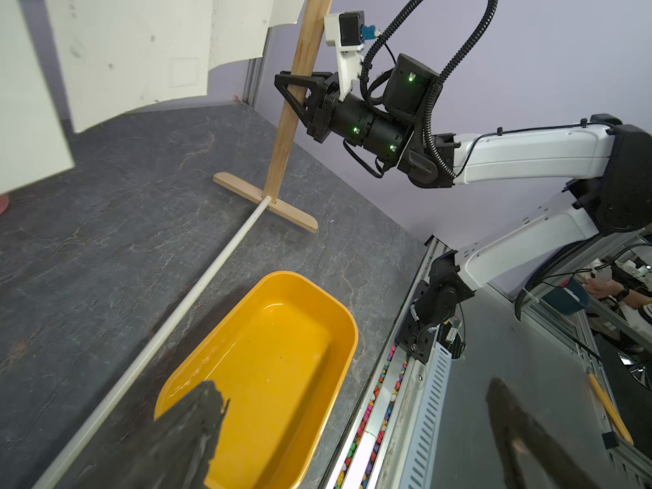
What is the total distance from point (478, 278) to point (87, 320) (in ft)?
1.78

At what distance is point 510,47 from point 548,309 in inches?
27.91

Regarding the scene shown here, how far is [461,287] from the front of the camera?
1.518ft

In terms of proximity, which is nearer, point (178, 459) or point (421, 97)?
point (178, 459)

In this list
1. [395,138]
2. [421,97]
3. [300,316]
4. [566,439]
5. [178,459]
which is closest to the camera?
[178,459]

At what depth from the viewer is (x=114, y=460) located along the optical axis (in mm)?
69

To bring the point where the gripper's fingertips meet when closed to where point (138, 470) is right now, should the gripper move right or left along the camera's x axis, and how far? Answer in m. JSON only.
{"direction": "left", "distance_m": 0.052}

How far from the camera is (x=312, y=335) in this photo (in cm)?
44.9

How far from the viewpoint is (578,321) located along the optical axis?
84.2 centimetres

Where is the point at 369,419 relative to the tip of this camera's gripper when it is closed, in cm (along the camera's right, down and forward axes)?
(5.7, 19.2, 30.7)

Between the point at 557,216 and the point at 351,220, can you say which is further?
the point at 351,220

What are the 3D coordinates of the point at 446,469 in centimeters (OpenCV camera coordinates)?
(17.8, 30.8, 39.2)

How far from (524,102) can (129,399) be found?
2.733 feet

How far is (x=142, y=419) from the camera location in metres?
0.31

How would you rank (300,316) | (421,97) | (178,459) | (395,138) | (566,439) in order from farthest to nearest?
(566,439)
(300,316)
(395,138)
(421,97)
(178,459)

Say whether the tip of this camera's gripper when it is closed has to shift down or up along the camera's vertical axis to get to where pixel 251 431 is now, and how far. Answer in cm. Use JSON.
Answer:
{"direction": "down", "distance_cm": 15.9}

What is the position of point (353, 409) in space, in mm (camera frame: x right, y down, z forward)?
(43, 225, 401)

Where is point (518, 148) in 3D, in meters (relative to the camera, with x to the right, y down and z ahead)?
(0.237, -0.110, 0.317)

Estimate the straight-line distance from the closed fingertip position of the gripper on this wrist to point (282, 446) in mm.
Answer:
307

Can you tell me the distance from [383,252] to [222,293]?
1.242 ft

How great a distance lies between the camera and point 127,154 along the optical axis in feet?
1.81

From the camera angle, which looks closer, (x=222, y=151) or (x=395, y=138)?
(x=395, y=138)

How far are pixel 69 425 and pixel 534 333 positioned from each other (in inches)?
35.56

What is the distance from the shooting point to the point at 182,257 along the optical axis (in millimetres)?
455

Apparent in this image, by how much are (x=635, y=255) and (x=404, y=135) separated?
2.223 ft

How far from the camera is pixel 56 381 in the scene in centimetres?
31.0

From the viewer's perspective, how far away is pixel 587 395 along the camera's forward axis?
615 millimetres
